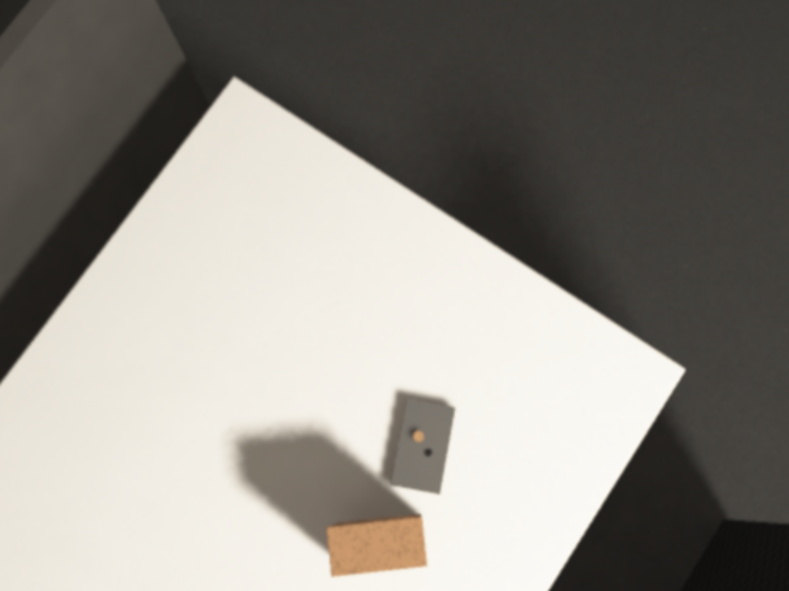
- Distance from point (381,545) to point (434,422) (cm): 18.0 cm
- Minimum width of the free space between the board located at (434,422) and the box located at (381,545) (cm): 2.2 cm
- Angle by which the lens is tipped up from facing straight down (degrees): 12°
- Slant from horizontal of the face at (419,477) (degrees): 0°
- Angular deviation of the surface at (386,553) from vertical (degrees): 90°
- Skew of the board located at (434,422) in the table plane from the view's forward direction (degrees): 16°
